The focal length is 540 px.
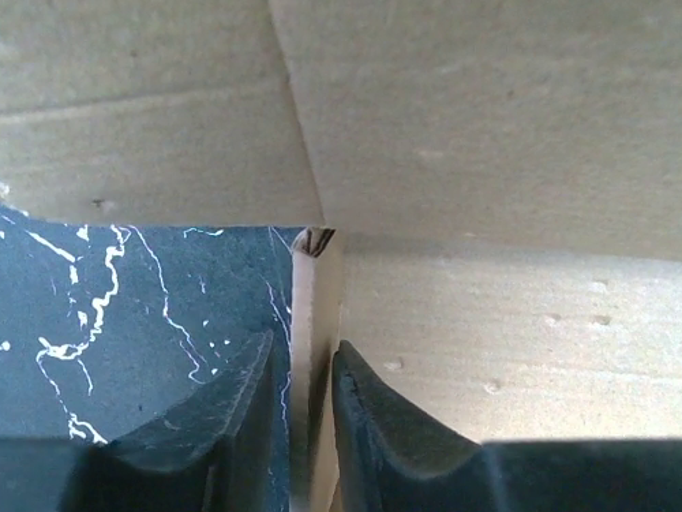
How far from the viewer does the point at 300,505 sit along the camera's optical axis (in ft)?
0.42

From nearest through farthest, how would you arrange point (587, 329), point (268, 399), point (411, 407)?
point (411, 407) < point (268, 399) < point (587, 329)

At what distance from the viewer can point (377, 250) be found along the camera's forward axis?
158 mm

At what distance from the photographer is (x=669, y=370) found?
0.16 m

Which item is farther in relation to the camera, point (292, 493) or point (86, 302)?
point (86, 302)

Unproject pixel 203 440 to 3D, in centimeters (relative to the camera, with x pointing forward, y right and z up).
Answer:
(7.5, -2.0, -2.6)

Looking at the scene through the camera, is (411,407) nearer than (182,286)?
Yes

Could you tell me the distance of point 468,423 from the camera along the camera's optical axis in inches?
6.55

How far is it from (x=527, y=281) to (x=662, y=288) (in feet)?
0.12

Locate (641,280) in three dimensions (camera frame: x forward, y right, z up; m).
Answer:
(0.153, 0.084, -0.007)

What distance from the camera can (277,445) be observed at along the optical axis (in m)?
0.18

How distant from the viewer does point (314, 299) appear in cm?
12.0

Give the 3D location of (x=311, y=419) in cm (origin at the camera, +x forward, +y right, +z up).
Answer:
(12.7, -0.7, -3.9)

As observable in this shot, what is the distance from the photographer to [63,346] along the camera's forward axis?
0.580 feet

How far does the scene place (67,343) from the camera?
176 millimetres

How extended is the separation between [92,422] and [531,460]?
7.23 inches

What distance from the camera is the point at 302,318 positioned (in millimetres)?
119

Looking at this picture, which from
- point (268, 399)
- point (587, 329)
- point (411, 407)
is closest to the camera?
point (411, 407)

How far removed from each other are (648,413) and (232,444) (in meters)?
0.14

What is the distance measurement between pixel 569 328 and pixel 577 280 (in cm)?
1.4

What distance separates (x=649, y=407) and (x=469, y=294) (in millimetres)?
64

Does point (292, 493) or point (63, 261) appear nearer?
point (292, 493)

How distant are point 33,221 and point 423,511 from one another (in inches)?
6.67
